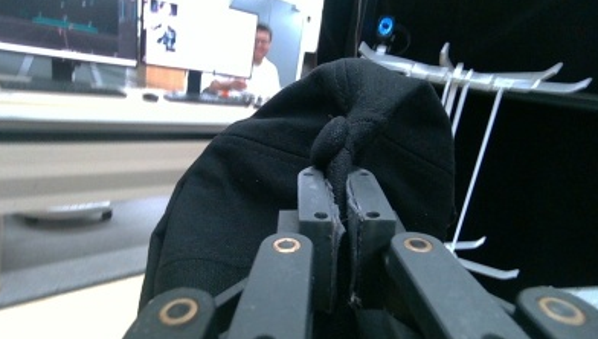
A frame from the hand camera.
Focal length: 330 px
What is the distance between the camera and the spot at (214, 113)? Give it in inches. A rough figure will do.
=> Approximately 62 in.
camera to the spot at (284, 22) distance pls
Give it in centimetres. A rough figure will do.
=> Close to 429 cm.
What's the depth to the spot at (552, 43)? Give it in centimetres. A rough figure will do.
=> That's 105 cm.
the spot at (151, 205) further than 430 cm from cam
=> Nope.
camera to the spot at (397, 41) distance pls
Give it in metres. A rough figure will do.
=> Roughly 1.48 m from the viewpoint.
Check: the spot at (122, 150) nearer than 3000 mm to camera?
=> Yep.
